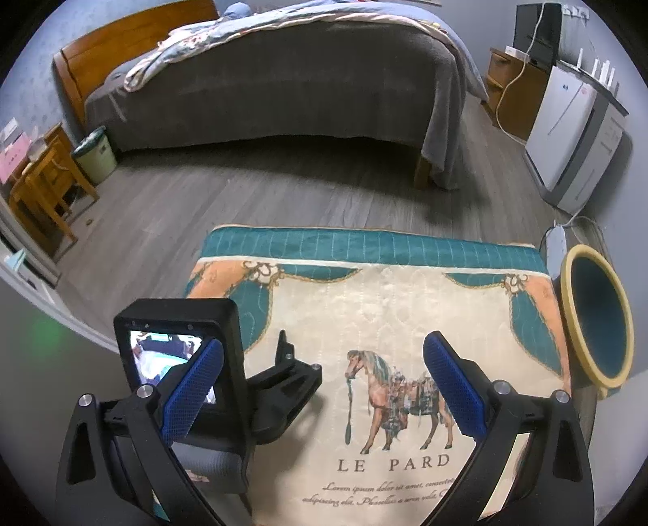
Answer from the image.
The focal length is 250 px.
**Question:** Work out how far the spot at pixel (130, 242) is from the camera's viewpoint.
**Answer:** 0.657 m

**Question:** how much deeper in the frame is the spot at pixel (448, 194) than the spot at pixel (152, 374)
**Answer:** 0.585 m

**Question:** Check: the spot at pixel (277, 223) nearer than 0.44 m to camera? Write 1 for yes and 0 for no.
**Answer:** 0

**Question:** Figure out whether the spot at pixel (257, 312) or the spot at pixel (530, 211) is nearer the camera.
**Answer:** The spot at pixel (257, 312)

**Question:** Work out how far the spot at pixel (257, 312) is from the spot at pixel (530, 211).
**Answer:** 0.957 m

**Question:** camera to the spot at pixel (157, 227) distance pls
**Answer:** 0.680 m

